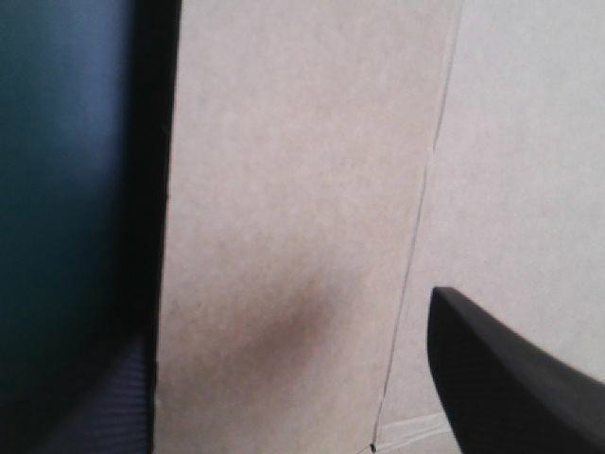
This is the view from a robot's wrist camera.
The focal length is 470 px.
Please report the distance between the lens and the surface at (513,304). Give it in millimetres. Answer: 213 millimetres
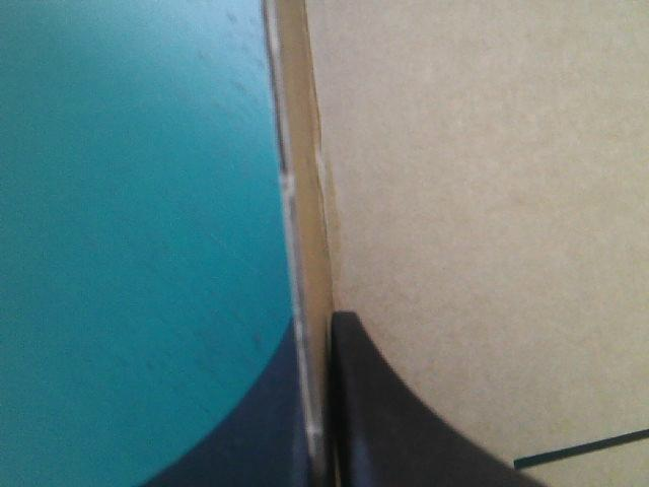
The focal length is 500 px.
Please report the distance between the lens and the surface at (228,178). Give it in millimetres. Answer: 290 millimetres
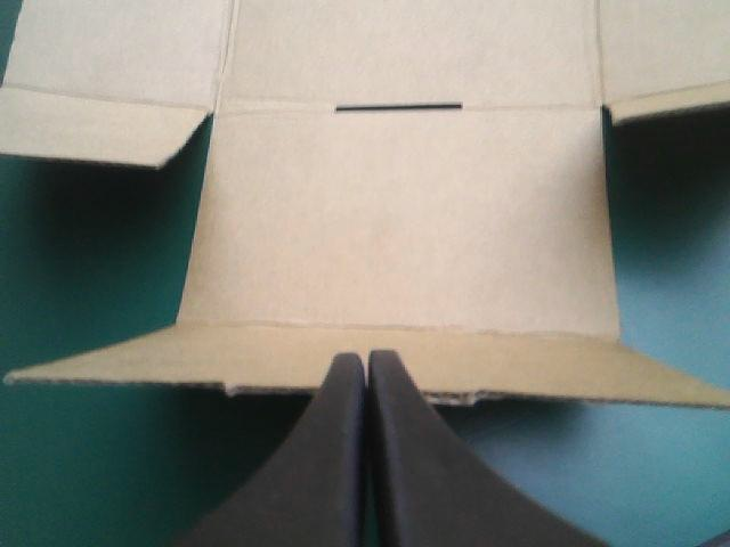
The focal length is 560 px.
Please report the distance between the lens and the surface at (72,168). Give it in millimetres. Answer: 271 millimetres
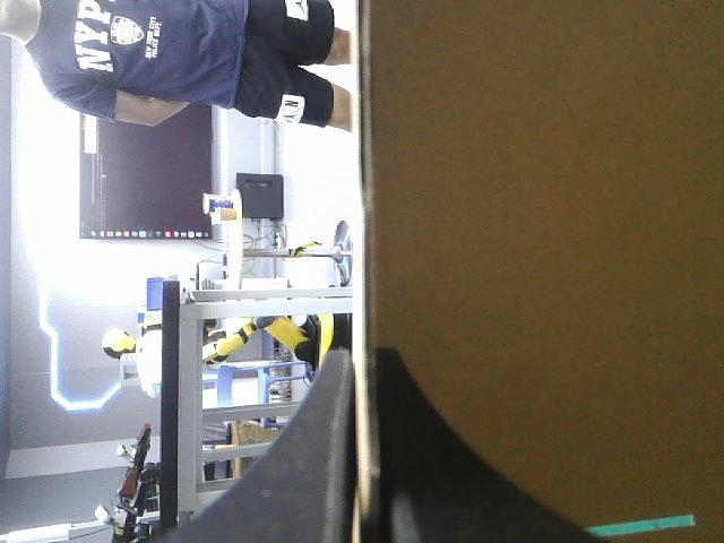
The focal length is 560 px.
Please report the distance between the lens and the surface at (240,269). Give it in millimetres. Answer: 3333 millimetres
